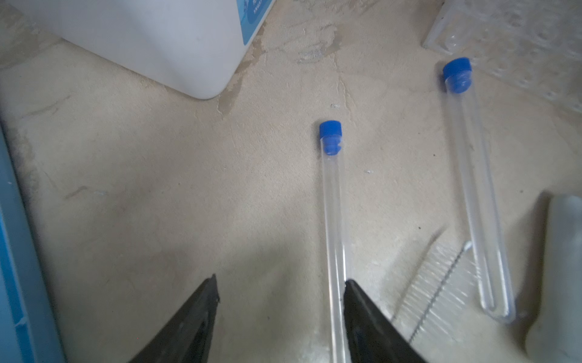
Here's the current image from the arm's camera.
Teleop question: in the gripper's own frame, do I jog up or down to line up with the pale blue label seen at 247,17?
It's up in the gripper's frame.

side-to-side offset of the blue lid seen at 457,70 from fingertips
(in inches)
Close to 5.2 in right.

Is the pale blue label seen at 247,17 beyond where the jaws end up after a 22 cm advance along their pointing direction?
no

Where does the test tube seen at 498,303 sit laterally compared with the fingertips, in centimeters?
13.4 cm right.

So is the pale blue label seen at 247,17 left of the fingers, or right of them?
Easy: left.

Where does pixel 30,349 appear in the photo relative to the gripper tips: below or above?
In the photo, pixel 30,349 is below the gripper tips.

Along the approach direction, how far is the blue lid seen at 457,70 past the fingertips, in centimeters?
Around 10.0 cm forward.

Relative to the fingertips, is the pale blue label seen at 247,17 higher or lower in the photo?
The pale blue label seen at 247,17 is higher in the photo.

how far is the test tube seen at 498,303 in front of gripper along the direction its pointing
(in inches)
Approx. 0.6 in.

